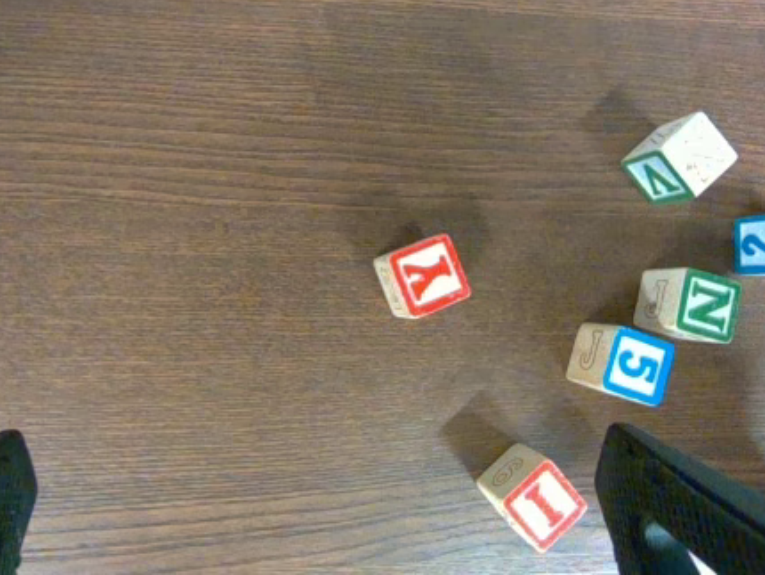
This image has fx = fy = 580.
[request] What's the distance between the gripper's fingertips and the red-marked cube located at (x=422, y=280)? [m]
[reply] 0.164 m, roughly.
